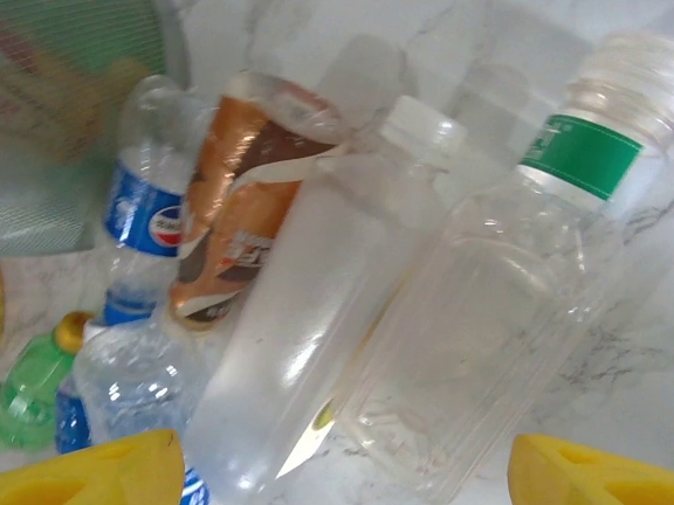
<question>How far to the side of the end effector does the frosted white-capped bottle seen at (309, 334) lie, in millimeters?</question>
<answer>16 mm to the left</answer>
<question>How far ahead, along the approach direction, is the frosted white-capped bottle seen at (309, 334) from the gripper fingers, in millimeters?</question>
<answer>95 mm</answer>
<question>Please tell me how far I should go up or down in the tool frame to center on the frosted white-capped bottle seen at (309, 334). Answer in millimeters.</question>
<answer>29 mm down</answer>
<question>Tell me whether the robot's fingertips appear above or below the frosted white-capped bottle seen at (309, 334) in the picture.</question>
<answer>below</answer>
